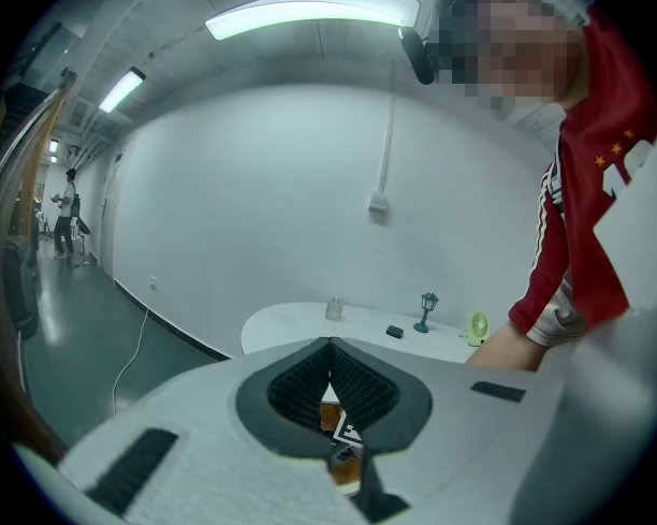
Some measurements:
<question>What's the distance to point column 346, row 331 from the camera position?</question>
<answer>58.9 centimeters.</answer>
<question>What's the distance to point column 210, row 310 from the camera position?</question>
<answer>98.9 centimeters.</answer>
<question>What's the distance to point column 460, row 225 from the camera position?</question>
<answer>79.4 centimeters.</answer>
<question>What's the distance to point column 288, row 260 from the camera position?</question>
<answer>90.3 centimeters.</answer>
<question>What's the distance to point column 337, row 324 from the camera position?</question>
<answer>62.8 centimeters.</answer>
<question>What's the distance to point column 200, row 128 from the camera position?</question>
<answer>87.9 centimeters.</answer>
